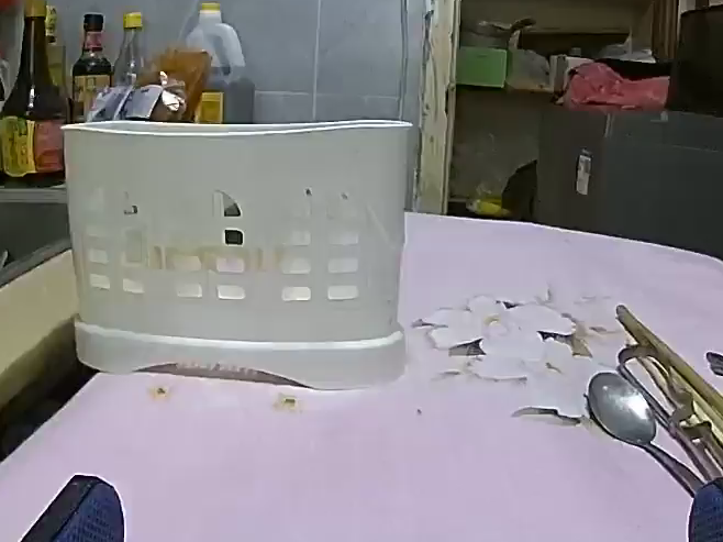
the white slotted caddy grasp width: 4.7 inches.
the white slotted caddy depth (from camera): 12.5 inches.
